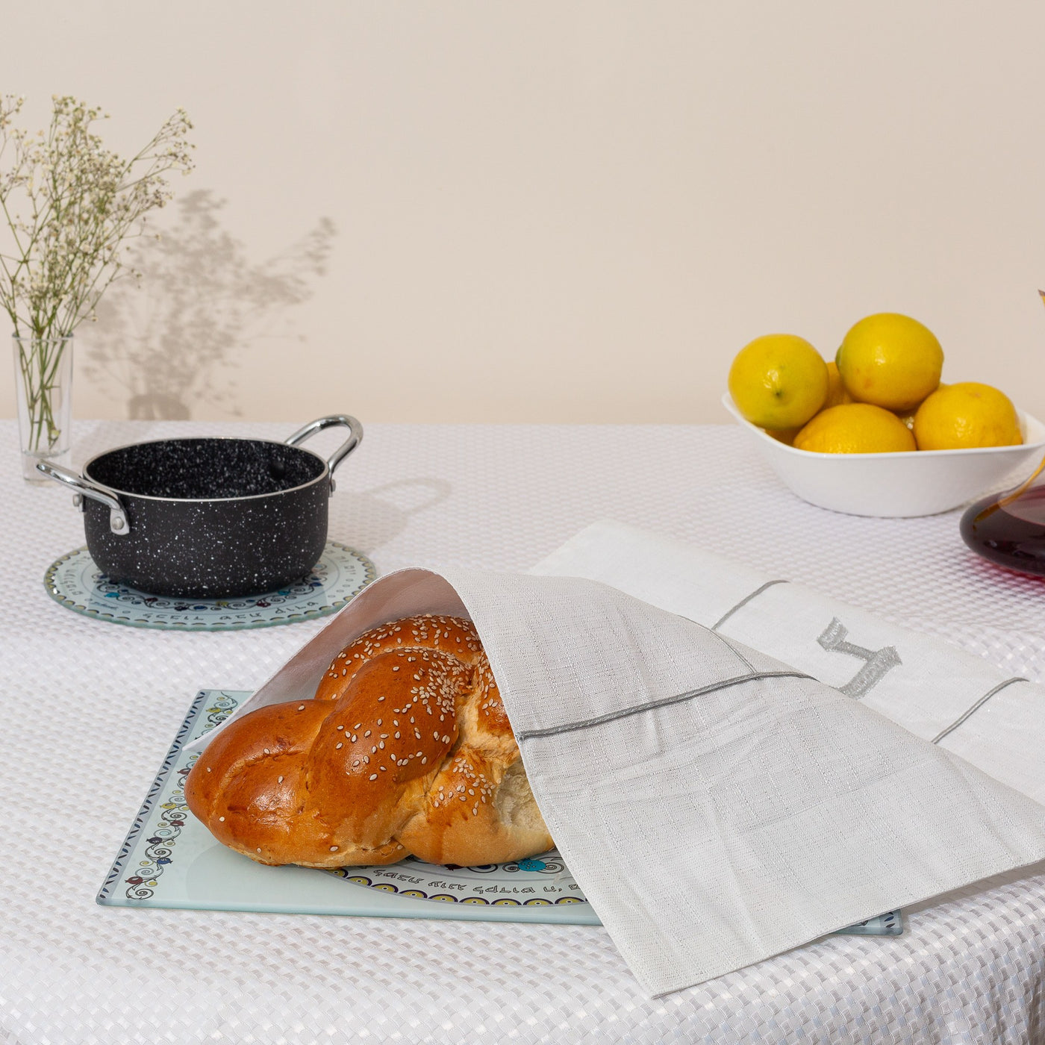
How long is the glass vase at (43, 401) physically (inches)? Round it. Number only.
4
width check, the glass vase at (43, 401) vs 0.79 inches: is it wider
yes
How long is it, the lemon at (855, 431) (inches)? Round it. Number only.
3
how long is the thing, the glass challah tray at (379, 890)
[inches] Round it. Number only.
14
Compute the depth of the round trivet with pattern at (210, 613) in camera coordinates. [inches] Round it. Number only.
40
